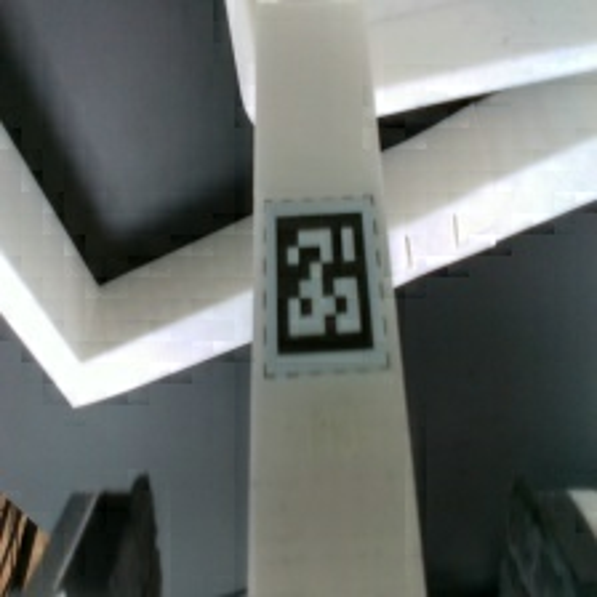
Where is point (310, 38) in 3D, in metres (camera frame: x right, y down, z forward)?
(0.002, -0.039, 0.114)

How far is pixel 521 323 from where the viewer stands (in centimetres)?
25.2

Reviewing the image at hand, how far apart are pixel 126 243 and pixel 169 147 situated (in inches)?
1.85

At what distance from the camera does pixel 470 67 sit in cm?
15.4

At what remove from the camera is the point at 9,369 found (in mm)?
268

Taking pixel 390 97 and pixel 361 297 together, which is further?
pixel 390 97

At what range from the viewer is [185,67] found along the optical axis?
0.584 ft

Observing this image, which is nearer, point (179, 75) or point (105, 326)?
point (179, 75)

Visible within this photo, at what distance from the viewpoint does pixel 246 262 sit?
0.666 ft

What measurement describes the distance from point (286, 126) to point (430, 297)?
0.519 ft

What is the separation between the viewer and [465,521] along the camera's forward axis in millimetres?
368

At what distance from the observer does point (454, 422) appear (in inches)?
11.79

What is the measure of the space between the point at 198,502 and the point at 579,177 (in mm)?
296

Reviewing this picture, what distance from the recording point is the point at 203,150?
0.196 metres

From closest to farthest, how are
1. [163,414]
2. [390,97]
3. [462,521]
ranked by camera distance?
[390,97] → [163,414] → [462,521]

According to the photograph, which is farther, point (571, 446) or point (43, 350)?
point (571, 446)

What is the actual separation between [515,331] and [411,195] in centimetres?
11.6

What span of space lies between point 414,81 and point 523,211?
0.063 meters

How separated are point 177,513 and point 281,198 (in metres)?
0.303

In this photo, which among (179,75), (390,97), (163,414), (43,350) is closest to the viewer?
(390,97)

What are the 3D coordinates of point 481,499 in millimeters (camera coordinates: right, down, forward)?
(148, 96, 351)

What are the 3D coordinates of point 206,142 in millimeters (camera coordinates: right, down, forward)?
(-44, -39, 194)

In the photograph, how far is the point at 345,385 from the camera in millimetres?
84
